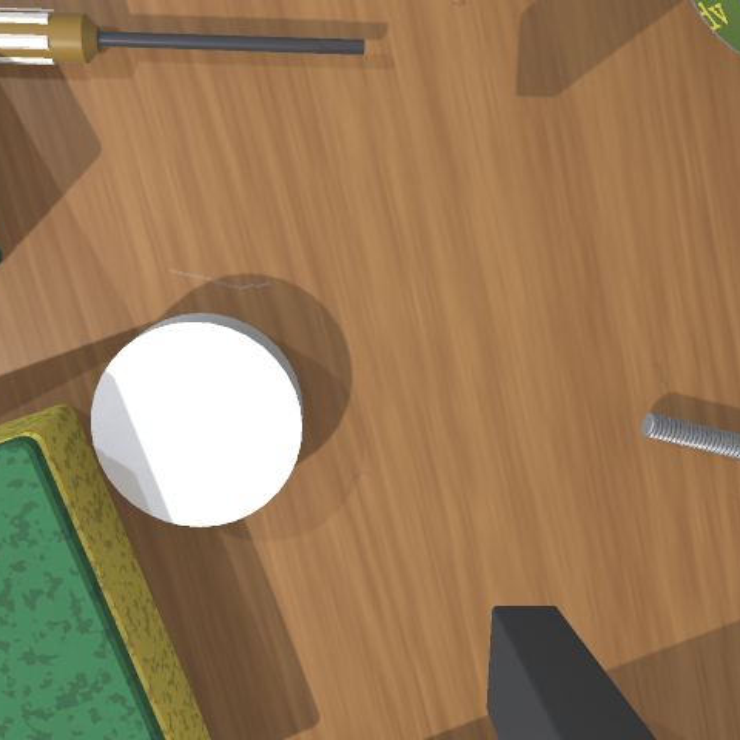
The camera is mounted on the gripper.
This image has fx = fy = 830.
Horizontally, the screwdriver is offset from the gripper to the left.
With respect to the fingers, the bolt is located on the right.
The Euclidean distance from the gripper fingertips to the cap is 3.9 in.
The gap from the gripper tips to point <329, 642> is around 5.1 in.
Distance from the fingertips to point <62, 563>: 3.6 in.
From the end effector fingertips to point <14, 551> it is 3.8 in.
The approach depth from the fingertips to the bolt is about 3.9 in.
In the gripper frame, the vertical correction needed to align with the screwdriver is 3.4 in up.
